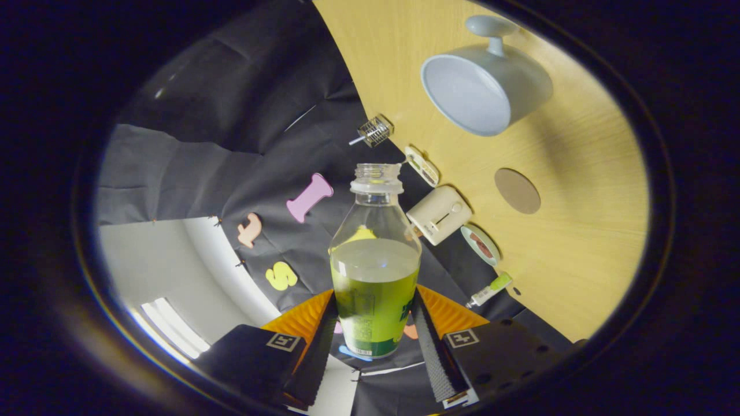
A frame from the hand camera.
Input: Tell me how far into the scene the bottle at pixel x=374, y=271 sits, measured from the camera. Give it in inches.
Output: 4 in
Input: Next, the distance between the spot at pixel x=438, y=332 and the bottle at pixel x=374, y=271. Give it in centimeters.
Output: 6 cm
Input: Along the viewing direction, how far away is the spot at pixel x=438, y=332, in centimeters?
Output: 7 cm
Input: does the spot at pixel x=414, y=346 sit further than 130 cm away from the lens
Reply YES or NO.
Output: NO
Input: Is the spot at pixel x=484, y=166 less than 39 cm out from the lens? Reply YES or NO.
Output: YES
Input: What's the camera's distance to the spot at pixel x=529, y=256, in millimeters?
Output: 319 mm
